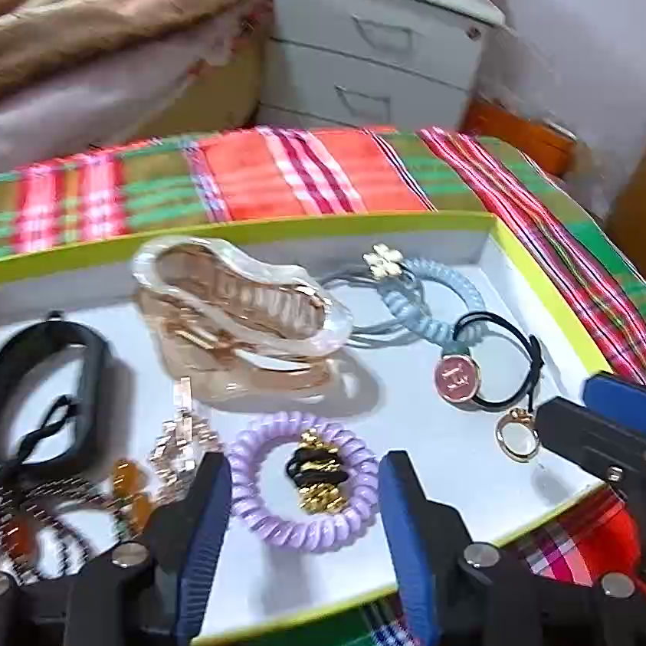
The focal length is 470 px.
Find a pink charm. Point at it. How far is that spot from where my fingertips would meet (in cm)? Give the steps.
Where the fingertips would meet: at (302, 465), depth ≈ 13.1 cm
Pink charm: at (456, 378), depth ≈ 18.9 cm
Ahead = object depth - fingertip depth = 18.9 - 13.1 = 5.8 cm
Right of the fingertips ≈ 6.4 cm
Down from the fingertips ≈ -2.0 cm
Distance = √(ahead² + right² + down²) = √(5.8² + 6.4² + (-2.0)²) = 8.9 cm
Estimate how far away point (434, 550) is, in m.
0.080
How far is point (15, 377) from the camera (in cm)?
15.8
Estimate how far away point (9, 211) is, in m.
0.223
